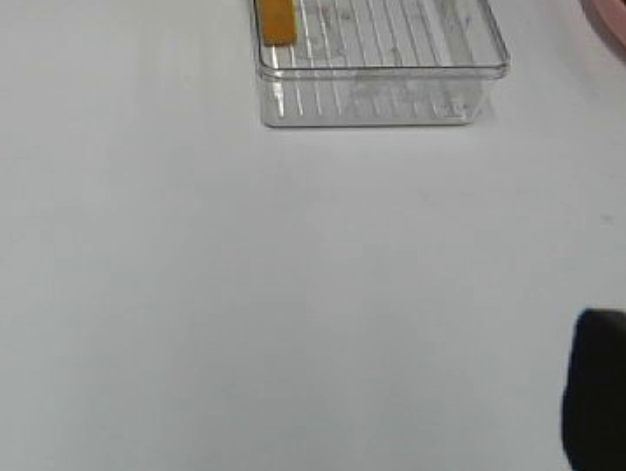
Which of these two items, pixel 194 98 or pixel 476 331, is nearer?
pixel 476 331

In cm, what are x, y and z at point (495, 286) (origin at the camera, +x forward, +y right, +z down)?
(43.7, 8.8, 2.4)

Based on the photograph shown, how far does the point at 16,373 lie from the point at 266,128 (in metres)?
0.189

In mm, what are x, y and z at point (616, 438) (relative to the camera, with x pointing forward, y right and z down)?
(116, 37, 25)

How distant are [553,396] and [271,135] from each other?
19.1 centimetres

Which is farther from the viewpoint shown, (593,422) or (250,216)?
(250,216)

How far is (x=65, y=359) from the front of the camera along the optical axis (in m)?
0.385

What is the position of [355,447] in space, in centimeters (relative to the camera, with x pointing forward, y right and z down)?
(38.0, 1.7, 8.8)

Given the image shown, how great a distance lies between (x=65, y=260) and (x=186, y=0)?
205 millimetres

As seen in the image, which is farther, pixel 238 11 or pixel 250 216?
pixel 238 11

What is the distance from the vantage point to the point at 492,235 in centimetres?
45.5

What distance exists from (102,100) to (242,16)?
11.1 cm

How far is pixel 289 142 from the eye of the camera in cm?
47.5

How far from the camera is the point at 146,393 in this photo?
0.381 meters

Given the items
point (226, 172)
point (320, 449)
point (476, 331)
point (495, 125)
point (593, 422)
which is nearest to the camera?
point (593, 422)

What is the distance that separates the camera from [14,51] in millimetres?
490

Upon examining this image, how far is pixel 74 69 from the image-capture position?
0.488m

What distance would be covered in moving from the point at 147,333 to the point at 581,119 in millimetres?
278

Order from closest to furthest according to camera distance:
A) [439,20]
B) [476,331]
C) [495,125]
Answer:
[476,331]
[495,125]
[439,20]

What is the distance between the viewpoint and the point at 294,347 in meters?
0.403

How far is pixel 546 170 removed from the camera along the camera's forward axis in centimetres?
48.6

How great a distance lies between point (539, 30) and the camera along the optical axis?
1.815 feet

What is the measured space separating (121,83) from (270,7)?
0.318 ft
